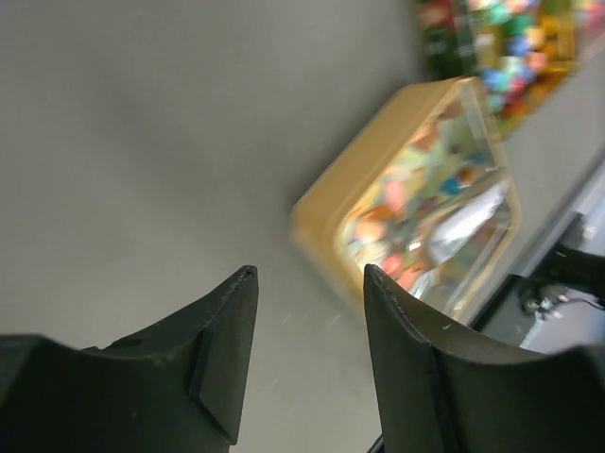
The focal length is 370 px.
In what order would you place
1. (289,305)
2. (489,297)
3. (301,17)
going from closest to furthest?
1. (301,17)
2. (289,305)
3. (489,297)

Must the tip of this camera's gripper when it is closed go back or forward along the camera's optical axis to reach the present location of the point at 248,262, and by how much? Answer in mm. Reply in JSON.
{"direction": "forward", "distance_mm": 123}

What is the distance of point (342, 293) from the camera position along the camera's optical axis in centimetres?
33.3

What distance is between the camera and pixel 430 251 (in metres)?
0.333

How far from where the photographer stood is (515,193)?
48.4cm

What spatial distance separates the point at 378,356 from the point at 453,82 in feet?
0.811

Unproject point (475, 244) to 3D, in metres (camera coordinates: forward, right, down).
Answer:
(0.396, 0.181, 0.019)

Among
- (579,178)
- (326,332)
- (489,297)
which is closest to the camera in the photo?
(326,332)

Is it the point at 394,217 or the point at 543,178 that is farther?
the point at 543,178

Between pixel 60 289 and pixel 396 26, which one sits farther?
pixel 396 26

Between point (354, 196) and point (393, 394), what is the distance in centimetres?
17.0

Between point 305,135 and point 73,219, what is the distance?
16.2cm

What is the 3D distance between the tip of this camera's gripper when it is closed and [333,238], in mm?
104

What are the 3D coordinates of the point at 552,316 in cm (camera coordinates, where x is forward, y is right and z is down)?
(62.8, 42.1, 15.4)

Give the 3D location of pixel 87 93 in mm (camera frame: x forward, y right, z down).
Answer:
(193, -116, -70)

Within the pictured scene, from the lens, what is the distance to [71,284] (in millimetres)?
207

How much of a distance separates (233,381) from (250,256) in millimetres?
169

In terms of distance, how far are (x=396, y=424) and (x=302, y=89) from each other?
23.2cm

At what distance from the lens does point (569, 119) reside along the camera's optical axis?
53.0 centimetres

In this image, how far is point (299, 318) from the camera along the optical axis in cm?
31.2

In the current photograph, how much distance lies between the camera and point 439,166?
0.365 m

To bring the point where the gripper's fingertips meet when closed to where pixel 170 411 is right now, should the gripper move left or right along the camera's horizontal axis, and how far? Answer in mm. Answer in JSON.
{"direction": "left", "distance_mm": 24}

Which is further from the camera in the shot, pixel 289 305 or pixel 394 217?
pixel 394 217

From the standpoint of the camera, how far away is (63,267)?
0.203m

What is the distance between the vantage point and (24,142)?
0.597 ft

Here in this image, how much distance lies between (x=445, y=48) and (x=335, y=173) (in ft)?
0.500

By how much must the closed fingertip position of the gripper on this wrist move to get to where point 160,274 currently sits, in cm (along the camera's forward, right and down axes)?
(8.6, -9.5, 1.1)
